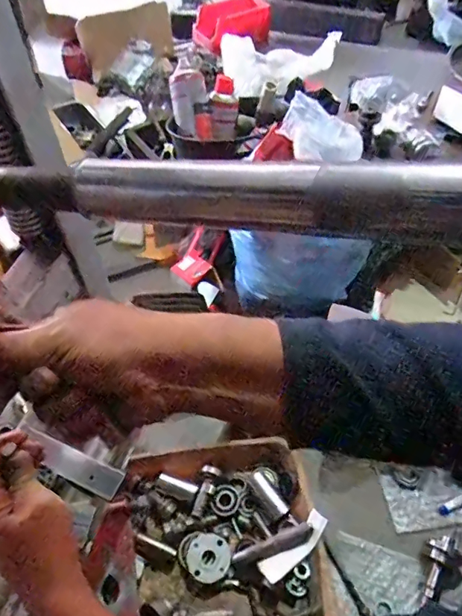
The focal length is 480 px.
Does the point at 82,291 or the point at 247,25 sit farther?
the point at 247,25

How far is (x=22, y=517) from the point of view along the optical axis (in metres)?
0.39

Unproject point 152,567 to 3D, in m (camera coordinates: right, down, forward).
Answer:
(-0.099, 0.328, 0.603)

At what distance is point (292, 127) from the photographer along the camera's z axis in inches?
25.33

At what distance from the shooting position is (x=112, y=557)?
1.908ft

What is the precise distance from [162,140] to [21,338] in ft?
3.25

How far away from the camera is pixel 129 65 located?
4.927 ft

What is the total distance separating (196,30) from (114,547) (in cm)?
165.4

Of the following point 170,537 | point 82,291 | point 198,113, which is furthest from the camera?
point 198,113

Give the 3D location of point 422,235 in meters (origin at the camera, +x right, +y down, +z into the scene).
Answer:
(0.064, -0.024, 0.158)

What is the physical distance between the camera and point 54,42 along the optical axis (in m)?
1.65

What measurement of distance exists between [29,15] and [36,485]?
5.832 feet

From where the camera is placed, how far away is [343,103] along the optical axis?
119.8cm

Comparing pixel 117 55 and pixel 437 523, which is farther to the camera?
pixel 117 55

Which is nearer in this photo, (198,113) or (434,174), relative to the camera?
(434,174)

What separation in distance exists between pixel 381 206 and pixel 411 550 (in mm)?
615

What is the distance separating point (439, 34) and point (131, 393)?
5.911 feet

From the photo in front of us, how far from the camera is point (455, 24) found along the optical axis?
1.53m

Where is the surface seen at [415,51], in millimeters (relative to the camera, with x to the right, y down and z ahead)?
(571, -792, 1476)

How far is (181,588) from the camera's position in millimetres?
595

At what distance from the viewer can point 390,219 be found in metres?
0.16

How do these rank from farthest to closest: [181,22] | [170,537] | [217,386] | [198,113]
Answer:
[181,22] → [198,113] → [170,537] → [217,386]

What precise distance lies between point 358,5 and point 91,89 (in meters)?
0.94
